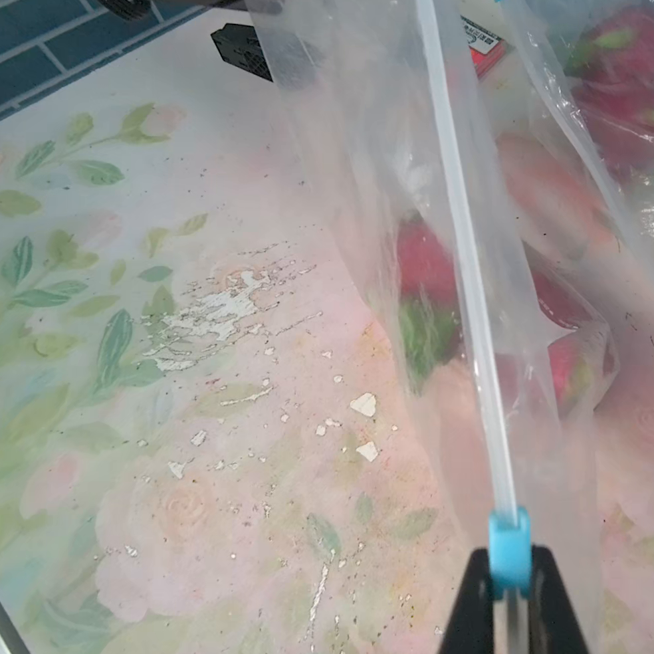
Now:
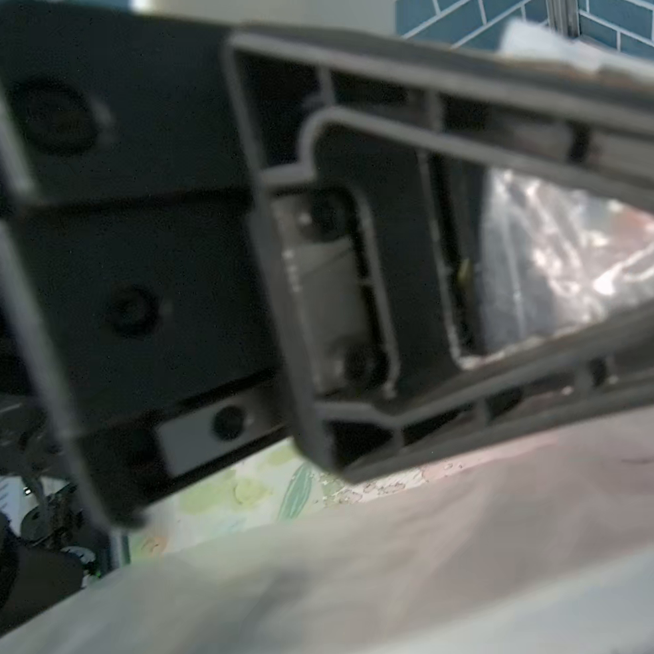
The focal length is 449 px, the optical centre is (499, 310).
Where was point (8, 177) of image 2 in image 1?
out of view
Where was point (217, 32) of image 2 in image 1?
moved
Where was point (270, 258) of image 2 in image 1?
out of view
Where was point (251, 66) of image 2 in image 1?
moved
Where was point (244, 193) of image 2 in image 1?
out of view
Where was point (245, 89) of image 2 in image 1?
moved
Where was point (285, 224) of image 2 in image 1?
out of view
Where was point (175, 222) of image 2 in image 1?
out of view
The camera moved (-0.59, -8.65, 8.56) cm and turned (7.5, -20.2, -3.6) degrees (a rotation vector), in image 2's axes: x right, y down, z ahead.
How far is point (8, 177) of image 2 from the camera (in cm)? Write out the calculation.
In image 1: out of view, so can't triangulate
Depth by eye ≈ 5.3 cm
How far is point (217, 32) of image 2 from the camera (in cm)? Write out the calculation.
In image 1: it moved, so can't triangulate
Depth by eye ≈ 6.4 cm
